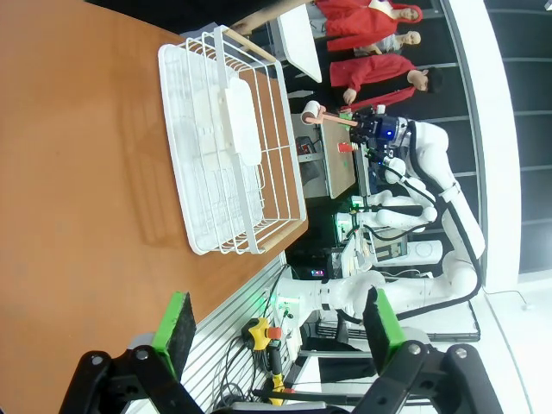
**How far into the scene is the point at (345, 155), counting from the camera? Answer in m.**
2.60

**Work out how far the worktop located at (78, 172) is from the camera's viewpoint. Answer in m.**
0.35

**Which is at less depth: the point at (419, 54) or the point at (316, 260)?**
point at (316, 260)

